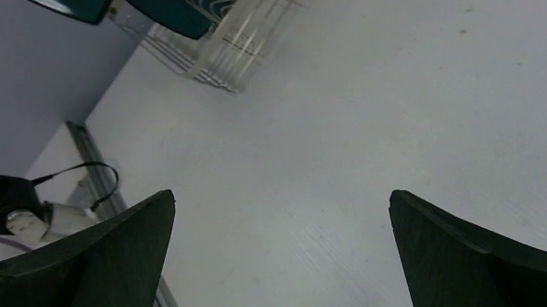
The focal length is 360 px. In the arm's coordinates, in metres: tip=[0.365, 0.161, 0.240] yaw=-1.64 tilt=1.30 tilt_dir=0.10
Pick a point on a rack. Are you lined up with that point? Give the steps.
Rack: pixel (200, 62)
Going straight down, the gripper lands at: (417, 253)
Gap right in the picture ≈ -0.202 m
Gap up in the picture ≈ 0.234 m
Picture right, in the arm's axes = (cos(yaw), sin(yaw)) = (cos(-1.64), sin(-1.64)) = (-0.069, -0.998)
Picture up, in the arm's axes = (-sin(yaw), cos(yaw)) = (0.998, -0.069)
Move = gap right * picture right + gap up * picture up = -0.202 * (-0.069, -0.998) + 0.234 * (0.998, -0.069) = (0.247, 0.185) m
Target = tip + move = (0.365, 0.161) + (0.247, 0.185) = (0.612, 0.346) m
Length of the move = sqrt(0.247^2 + 0.185^2) = 0.309 m
Lined up (within 0.02 m)? 0.309 >= 0.02, so no
